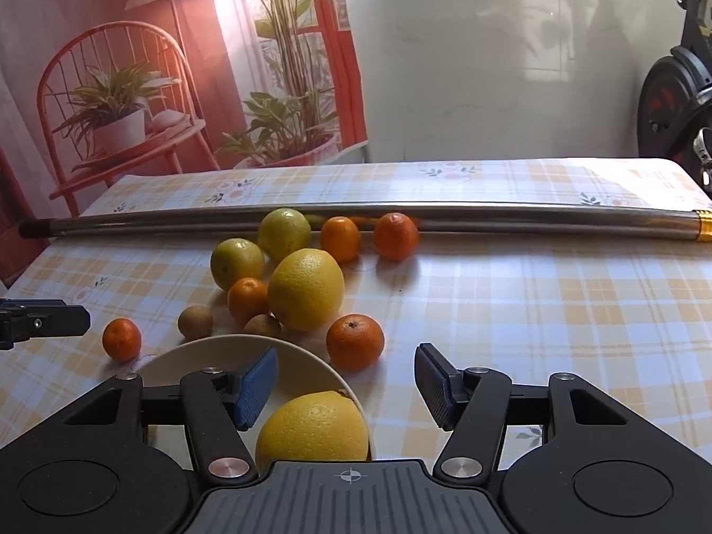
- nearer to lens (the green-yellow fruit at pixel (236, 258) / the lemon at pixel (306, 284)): the lemon
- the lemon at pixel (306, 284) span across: 5.4 cm
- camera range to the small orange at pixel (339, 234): 33.6 cm
